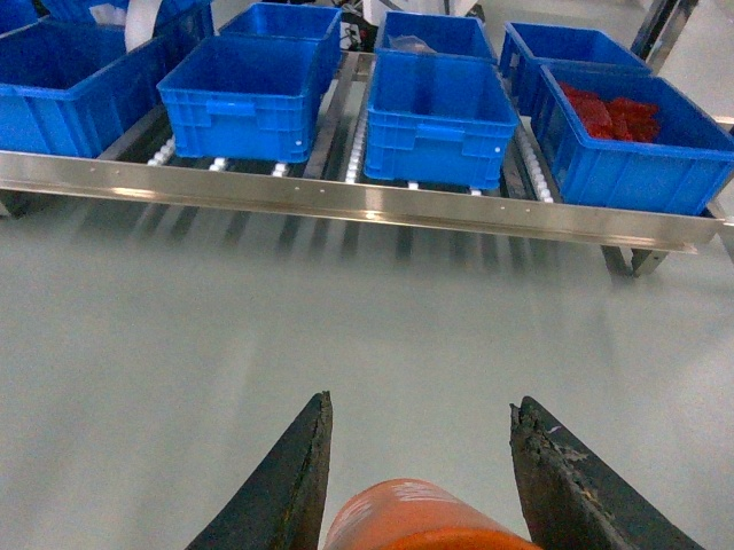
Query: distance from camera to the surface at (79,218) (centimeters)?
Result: Close to 144.6 cm.
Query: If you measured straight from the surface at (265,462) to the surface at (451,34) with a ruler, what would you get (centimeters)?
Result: I'd say 182.7 cm.
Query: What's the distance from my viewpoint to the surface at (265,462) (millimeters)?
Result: Somewhere near 81 mm.
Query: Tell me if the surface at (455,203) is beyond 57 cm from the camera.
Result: Yes
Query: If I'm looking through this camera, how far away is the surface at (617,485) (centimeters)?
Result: Estimated at 7.0 cm.
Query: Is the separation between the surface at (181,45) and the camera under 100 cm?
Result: No
